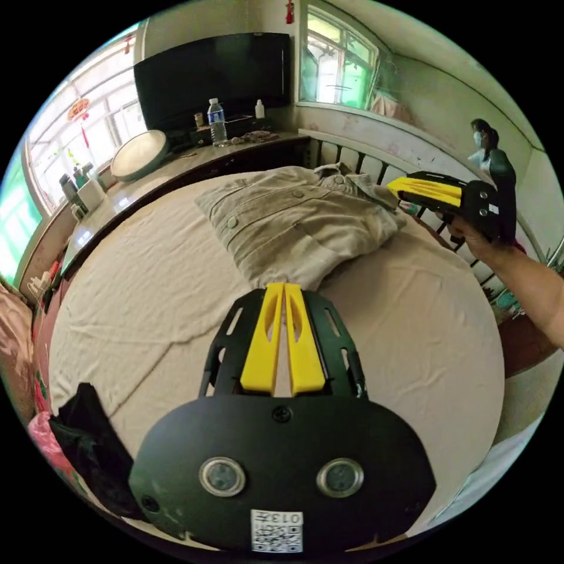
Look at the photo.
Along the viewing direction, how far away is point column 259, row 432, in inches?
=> Estimated at 1.6 in.
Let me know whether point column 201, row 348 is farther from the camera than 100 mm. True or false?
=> true
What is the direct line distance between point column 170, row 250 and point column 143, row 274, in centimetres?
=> Approximately 8.9 cm.
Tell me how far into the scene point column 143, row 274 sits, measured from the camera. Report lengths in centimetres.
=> Roughly 30.6 cm from the viewpoint.
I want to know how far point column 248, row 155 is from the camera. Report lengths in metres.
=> It's 0.686 m away.
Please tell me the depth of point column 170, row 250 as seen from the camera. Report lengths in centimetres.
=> Roughly 34.6 cm.
